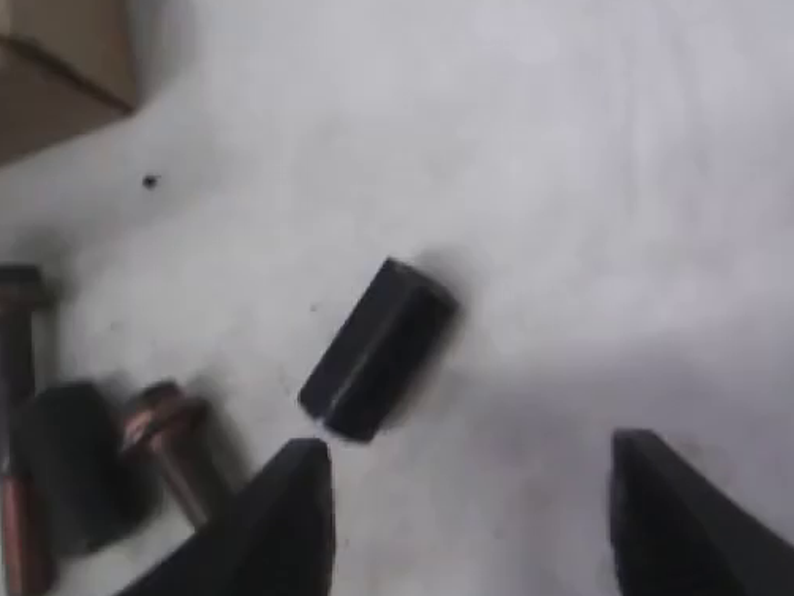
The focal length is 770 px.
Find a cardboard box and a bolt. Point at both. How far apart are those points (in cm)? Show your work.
Cardboard box: at (45, 54), depth ≈ 16.5 cm
Bolt: at (2, 291), depth ≈ 18.3 cm
Difference across the image ≈ 5.4 cm
Depth difference = 18.3 - 16.5 = 1.8 cm
Total distance = √(difference across the image² + depth difference²) = √(5.4² + 1.8²) = 5.7 cm
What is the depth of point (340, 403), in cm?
15.3
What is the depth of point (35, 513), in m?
0.180
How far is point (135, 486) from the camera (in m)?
0.181
